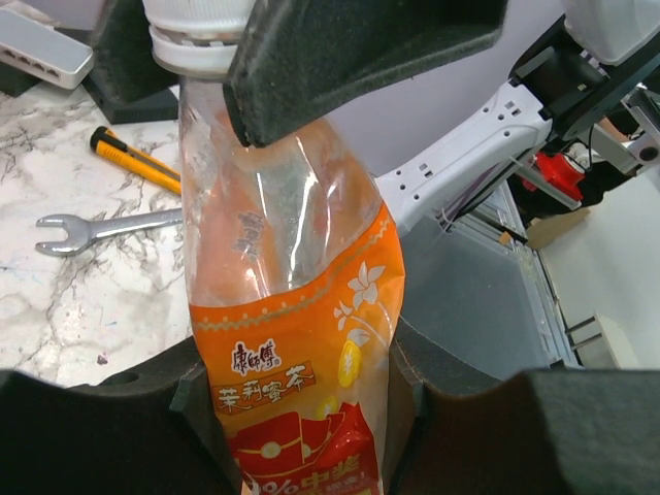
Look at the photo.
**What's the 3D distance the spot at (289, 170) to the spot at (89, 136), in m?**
0.515 m

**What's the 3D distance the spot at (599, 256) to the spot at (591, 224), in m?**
0.252 m

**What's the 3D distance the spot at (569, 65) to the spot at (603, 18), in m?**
0.104 m

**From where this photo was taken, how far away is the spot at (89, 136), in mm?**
491 mm

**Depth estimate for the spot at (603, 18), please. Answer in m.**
0.285 m

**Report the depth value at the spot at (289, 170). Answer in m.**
0.085 m

